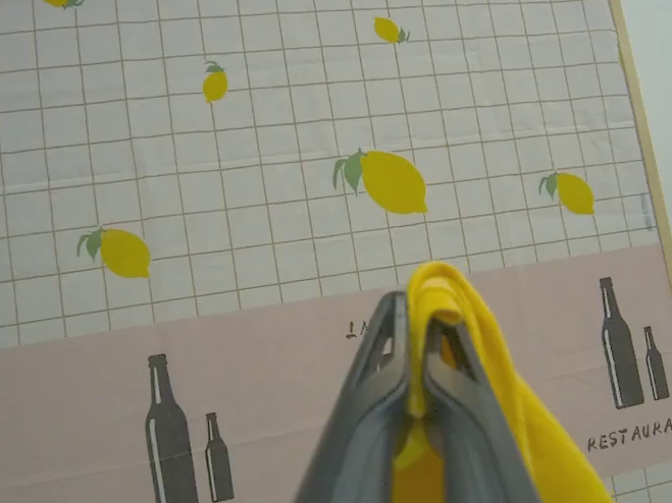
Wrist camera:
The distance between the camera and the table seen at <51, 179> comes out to 25.5 inches.
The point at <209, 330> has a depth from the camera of 24.6 inches.
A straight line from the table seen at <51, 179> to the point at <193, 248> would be 7.4 inches long.
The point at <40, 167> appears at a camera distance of 25.5 inches.
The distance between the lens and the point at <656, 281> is 24.9 inches.
